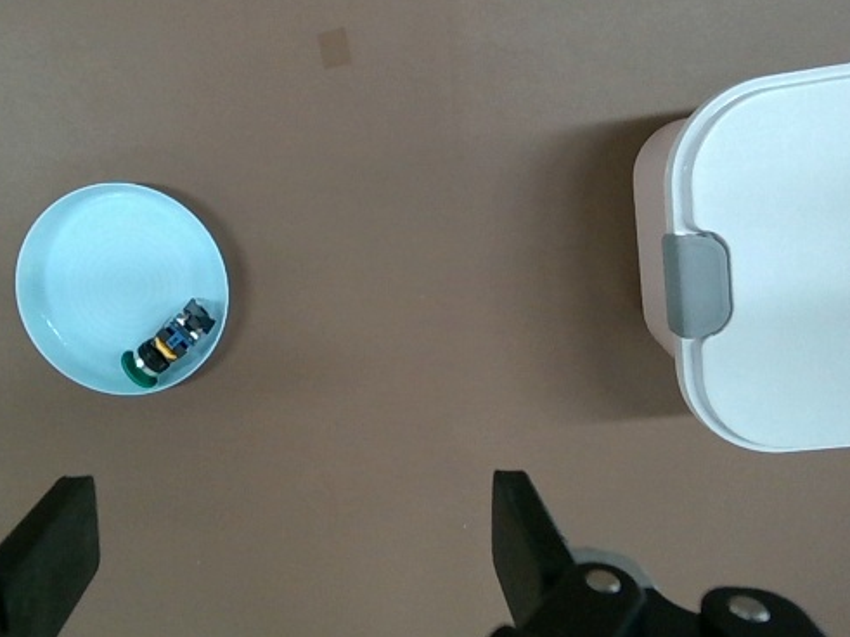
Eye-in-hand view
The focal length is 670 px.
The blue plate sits 58.3 cm from the camera.
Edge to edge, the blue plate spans 18.5 cm.
